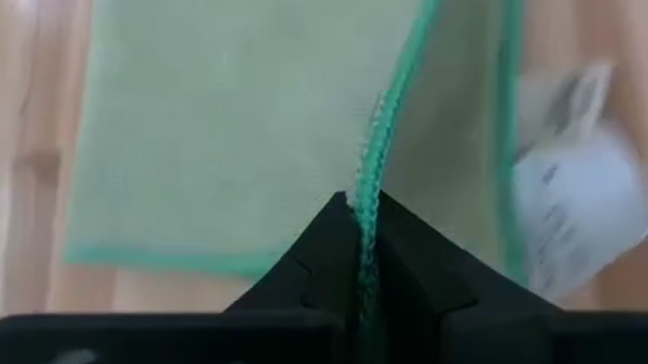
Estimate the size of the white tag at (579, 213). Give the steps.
Actual span ≈ 3.5 cm
Edge pixels: (553, 143), (601, 269)
Span in pixels = √((601 - 553)² + (269 - 143)²) = 135 px
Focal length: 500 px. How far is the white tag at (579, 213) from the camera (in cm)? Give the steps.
Distance from the camera = focal length × actual span / span in pixels = 500 × 3.5 / 135 = 13.0 cm
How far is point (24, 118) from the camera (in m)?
0.263
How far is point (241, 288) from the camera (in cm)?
18.4
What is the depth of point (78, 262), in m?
0.226
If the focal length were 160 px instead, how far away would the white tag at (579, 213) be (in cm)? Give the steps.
Distance from the camera = focal length × actual span / span in pixels = 160 × 3.5 / 135 = 4.1 cm
